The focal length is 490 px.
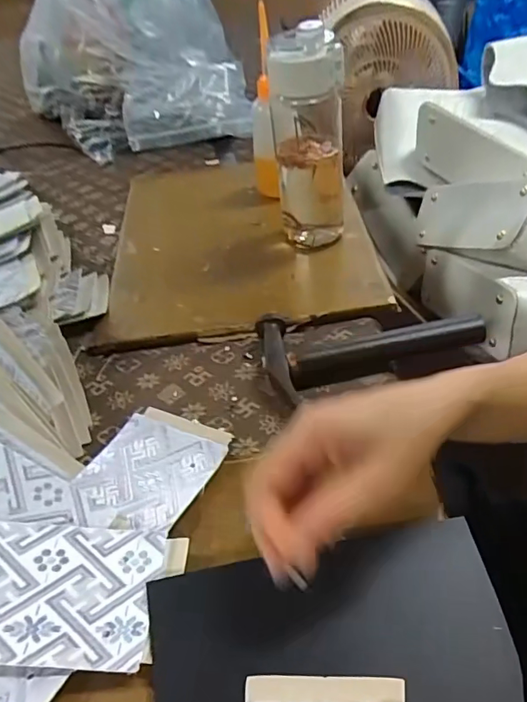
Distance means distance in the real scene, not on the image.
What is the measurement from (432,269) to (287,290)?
14.07 inches

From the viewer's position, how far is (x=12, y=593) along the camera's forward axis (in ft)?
0.975

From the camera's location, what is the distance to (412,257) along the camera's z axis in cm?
97.4

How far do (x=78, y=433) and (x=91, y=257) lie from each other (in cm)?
31.7

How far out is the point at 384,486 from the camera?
0.841 ft

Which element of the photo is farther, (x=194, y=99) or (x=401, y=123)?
(x=401, y=123)

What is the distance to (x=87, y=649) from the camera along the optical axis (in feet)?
0.887

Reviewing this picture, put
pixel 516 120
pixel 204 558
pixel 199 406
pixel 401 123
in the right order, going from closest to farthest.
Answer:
pixel 204 558, pixel 199 406, pixel 516 120, pixel 401 123

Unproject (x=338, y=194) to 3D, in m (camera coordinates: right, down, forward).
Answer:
(0.099, -0.184, 0.681)

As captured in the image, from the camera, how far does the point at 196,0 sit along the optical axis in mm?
945

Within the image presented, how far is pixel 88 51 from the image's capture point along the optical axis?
0.910 m

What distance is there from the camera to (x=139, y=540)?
320mm

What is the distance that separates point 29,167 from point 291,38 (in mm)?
584

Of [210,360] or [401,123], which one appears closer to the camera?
[210,360]

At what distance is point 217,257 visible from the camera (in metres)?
0.641

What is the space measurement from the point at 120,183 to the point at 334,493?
0.730 meters

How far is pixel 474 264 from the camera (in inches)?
27.41

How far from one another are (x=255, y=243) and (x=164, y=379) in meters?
0.238

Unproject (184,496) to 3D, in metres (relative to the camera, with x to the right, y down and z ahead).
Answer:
(-0.059, 0.112, 0.363)

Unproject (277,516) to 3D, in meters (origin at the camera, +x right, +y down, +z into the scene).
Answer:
(0.007, 0.093, 0.261)

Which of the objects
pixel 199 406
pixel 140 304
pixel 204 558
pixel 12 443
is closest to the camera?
pixel 204 558

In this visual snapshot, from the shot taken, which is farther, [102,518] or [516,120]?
[516,120]

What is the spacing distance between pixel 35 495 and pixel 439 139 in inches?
31.75
